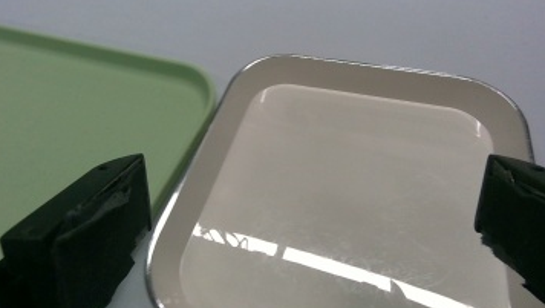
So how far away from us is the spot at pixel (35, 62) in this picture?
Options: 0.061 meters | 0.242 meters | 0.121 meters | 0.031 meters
0.242 meters
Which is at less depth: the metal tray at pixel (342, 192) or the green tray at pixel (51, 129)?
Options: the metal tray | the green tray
the metal tray
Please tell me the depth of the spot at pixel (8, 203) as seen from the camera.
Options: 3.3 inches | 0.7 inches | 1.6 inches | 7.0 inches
7.0 inches
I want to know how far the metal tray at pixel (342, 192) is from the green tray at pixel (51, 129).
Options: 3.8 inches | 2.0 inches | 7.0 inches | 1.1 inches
7.0 inches
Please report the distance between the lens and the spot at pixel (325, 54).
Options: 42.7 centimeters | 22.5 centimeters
22.5 centimeters
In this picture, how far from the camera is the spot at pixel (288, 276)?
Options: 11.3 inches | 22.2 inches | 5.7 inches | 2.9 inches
5.7 inches
